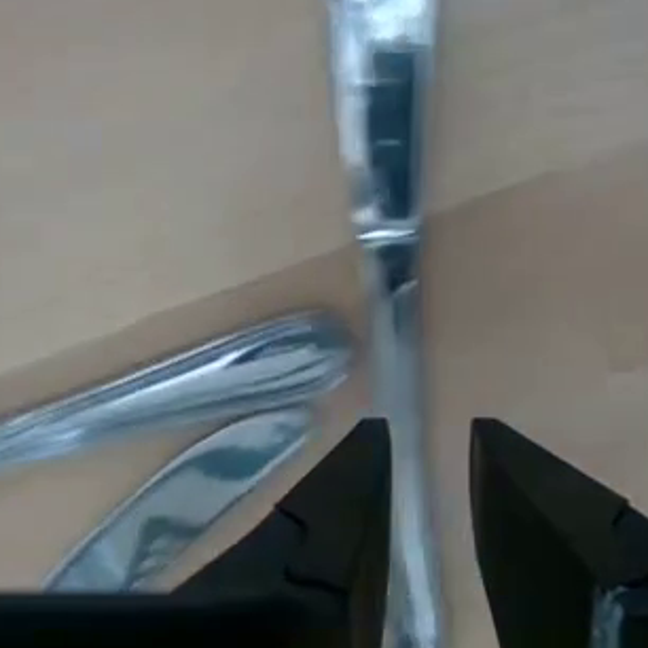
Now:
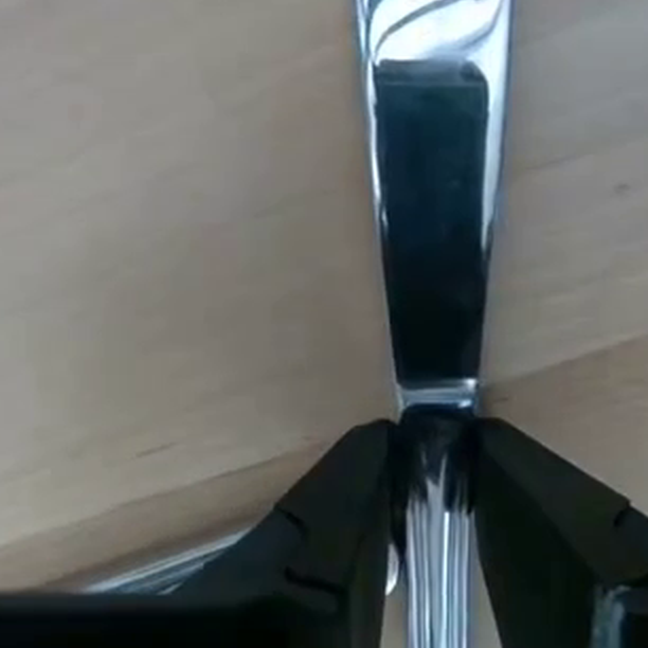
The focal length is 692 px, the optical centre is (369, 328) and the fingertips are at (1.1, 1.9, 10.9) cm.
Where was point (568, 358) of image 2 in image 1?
[478, 195]
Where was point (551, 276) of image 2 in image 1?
[463, 136]
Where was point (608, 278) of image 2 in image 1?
[502, 136]
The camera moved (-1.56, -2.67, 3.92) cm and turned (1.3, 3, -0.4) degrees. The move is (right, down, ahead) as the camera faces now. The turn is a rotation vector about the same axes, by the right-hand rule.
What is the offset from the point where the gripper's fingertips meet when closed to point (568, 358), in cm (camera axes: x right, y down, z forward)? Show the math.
In image 1: (478, 195)
Lens distortion: small
Without the rotation = (478, 195) rotated by (-1.3, -3, 0.4) degrees = (442, 213)
Parallax in y = 213 − 358 = -145 px
Pixels from centre = 213 − 328 = -115 px
Depth = (focal length × move down − pixels from centre × move ahead) / parallax = (692 × (-2.67) − (-115) × 3.92) / (-145) = (-1847.64 − (-450.8)) / (-145) = -1396.84 / (-145) = 9.6 cm
Right of the camera = (x − centre x) × depth / focal length = (568 − 369) × 9.6 / 692 = 2.8 cm
Down from the camera = (y − centre y) × depth / focal length = (358 − 328) × 9.6 / 692 = 0.4 cm
From the fingertips = (right, down, depth) − fingertips = (2.8, 0.4, 9.6) − (1.1, 1.9, 10.9) = (1.7, -1.5, -1.3) cm
If I closed now, would that point be between the fingertips? maybe
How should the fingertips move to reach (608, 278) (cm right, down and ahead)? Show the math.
In image 1: (502, 136)
Lens distortion: small
Without the rotation = (502, 136) rotated by (-1.3, -3, 0.4) degrees = (465, 155)
Parallax in x = 465 − 608 = -143 px
Pixels from centre = 465 − 369 = 96 px
Depth = (focal length × move right − pixels from centre × move ahead) / parallax = (692 × (-1.56) − 96 × 3.92) / (-143) = (-1079.52 − 376.32) / (-143) = -1455.84 / (-143) = 10.2 cm
Right of the camera = (x − centre x) × depth / focal length = (608 − 369) × 10.2 / 692 = 3.5 cm
Down from the camera = (y − centre y) × depth / focal length = (278 − 328) × 10.2 / 692 = -0.7 cm
From the fingertips = (right, down, depth) − fingertips = (3.5, -0.7, 10.2) − (1.1, 1.9, 10.9) = (2.4, -2.6, -0.7) cm
If I closed now, would that point be between the fingertips? no
